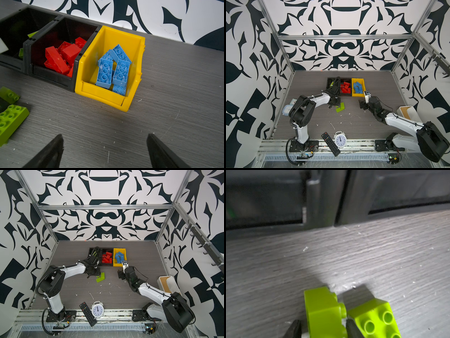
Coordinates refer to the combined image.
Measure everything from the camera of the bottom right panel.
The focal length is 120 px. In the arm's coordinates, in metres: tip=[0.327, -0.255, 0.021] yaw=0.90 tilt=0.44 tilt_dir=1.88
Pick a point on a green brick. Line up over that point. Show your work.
Green brick: pixel (324, 332)
Where the gripper would land: (320, 328)
Offset right in the picture ≈ -0.004 m
Offset up in the picture ≈ 0.013 m, ignoring height (the point only appears below the landing spot because of the viewpoint)
Picture right, in the arm's axes = (cos(yaw), sin(yaw)) = (cos(0.90), sin(0.90)) = (0.622, 0.783)
Picture up, in the arm's axes = (-sin(yaw), cos(yaw)) = (-0.783, 0.622)
Move = offset right * picture right + offset up * picture up = -0.004 * (0.622, 0.783) + 0.013 * (-0.783, 0.622) = (-0.013, 0.005) m
New position = tip + move = (0.327, -0.255) + (-0.013, 0.005) = (0.314, -0.250) m
Length of the move = sqrt((-0.013)^2 + 0.005^2) = 0.014 m
Lined up before moving (within 0.02 m)? 0.014 < 0.02, so yes
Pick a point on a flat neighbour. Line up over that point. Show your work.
Flat neighbour: pixel (382, 330)
Where the gripper would land: (320, 328)
Offset right in the picture ≈ 0.044 m
Offset up in the picture ≈ 0.001 m
Picture right, in the arm's axes = (cos(yaw), sin(yaw)) = (cos(0.90), sin(0.90)) = (0.622, 0.783)
Picture up, in the arm's axes = (-sin(yaw), cos(yaw)) = (-0.783, 0.622)
Move = offset right * picture right + offset up * picture up = 0.044 * (0.622, 0.783) + 0.001 * (-0.783, 0.622) = (0.027, 0.035) m
New position = tip + move = (0.327, -0.255) + (0.027, 0.035) = (0.354, -0.220) m
Length of the move = sqrt(0.027^2 + 0.035^2) = 0.044 m
Lined up before moving (within 0.02 m)? 0.044 >= 0.02, so no
